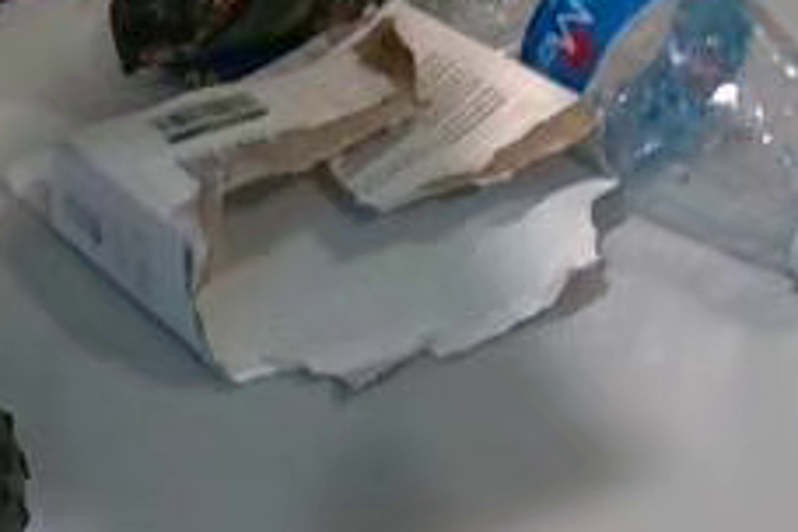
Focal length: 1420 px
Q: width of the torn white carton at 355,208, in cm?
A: 10.5 cm or so.
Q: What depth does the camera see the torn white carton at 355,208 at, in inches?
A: Somewhere near 12.1 in.
